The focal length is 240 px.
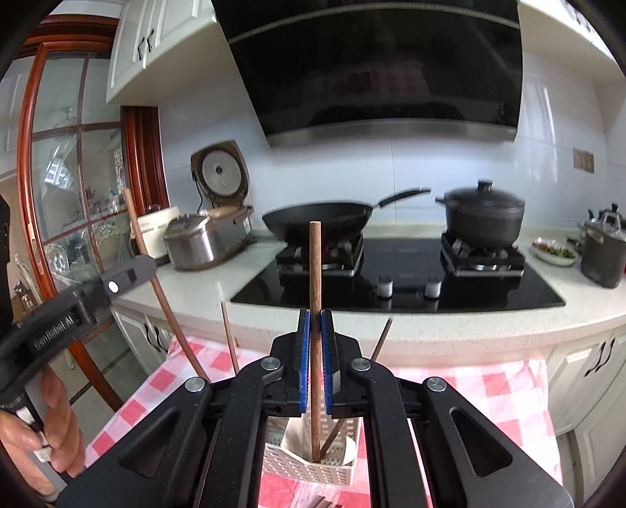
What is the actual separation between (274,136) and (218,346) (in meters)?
0.709

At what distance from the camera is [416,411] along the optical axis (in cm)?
6.4

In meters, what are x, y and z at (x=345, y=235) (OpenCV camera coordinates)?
(0.076, -0.056, 0.594)

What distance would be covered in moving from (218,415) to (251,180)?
104.0 centimetres

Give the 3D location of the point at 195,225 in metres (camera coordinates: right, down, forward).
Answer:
(-0.380, -0.106, 0.702)

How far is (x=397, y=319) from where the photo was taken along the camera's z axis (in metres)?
0.417

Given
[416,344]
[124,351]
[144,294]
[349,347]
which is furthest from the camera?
[124,351]

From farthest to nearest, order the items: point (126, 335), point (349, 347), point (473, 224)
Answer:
point (126, 335), point (473, 224), point (349, 347)

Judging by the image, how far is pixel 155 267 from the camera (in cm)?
14.5

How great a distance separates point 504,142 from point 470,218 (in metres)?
0.451

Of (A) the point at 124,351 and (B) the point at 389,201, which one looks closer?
(B) the point at 389,201

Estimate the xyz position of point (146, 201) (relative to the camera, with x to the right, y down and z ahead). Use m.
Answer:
(-0.963, -0.324, 1.111)

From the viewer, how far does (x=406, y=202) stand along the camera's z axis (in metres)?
0.853

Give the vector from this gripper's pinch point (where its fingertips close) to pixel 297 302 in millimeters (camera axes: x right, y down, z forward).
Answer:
(-38, 58, 386)

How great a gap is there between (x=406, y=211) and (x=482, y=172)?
0.357 m

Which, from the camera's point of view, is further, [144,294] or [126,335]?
[126,335]

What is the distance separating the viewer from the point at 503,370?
0.326 metres

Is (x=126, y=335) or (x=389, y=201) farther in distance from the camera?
(x=126, y=335)

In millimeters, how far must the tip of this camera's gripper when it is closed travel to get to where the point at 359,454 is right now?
290

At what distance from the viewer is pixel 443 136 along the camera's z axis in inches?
27.94

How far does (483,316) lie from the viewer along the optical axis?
14.52 inches

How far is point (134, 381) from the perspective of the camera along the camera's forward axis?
3.878 feet

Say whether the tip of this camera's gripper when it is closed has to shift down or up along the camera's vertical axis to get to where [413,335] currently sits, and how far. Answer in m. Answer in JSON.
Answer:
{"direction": "down", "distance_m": 0.094}

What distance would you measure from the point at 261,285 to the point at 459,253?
1.662ft

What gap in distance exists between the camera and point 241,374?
0.239 feet

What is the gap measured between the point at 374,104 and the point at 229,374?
0.829 metres

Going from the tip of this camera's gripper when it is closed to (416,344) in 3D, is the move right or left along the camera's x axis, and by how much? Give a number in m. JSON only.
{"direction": "right", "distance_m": 0.168}
